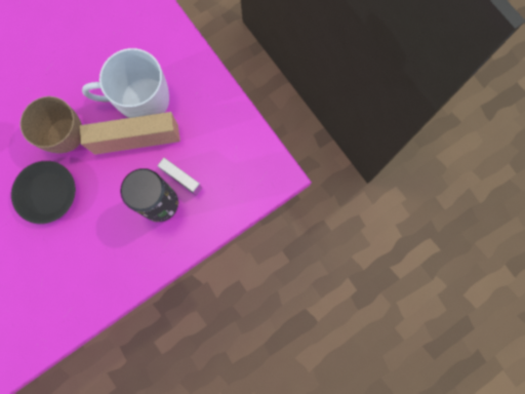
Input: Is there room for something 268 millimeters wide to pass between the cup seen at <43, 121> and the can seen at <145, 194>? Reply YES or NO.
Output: NO
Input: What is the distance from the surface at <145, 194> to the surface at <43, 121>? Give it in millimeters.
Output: 275
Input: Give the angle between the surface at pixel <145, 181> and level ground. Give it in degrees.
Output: 0
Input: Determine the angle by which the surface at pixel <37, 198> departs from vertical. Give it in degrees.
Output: 90
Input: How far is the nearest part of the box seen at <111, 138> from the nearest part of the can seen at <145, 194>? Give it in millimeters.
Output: 71
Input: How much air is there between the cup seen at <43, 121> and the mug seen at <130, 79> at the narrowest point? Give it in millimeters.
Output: 29
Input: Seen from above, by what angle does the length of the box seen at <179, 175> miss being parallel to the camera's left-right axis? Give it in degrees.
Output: 36
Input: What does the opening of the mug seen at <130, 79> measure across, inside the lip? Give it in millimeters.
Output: 95
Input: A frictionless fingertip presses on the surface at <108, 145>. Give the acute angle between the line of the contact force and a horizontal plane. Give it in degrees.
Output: 1
